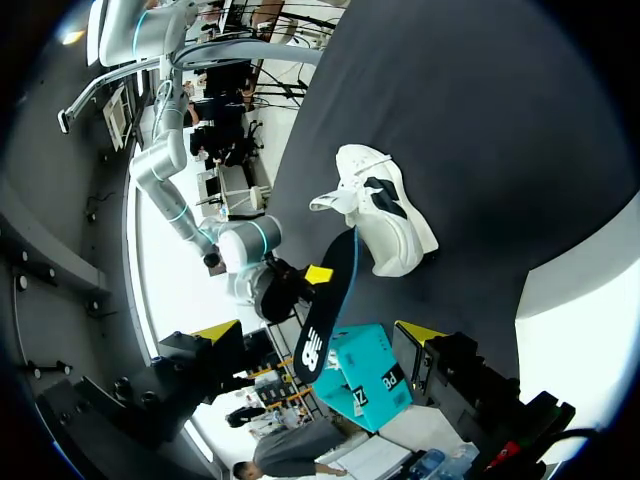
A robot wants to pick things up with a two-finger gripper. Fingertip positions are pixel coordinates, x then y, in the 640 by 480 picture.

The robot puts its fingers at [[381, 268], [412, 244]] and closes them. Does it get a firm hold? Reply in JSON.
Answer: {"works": false, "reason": "slips"}

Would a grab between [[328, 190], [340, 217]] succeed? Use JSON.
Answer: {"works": true}

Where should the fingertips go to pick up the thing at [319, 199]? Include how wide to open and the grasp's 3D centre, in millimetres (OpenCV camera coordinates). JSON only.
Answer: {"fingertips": [[324, 183], [345, 225]], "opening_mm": 81, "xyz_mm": [26, -66, 332]}

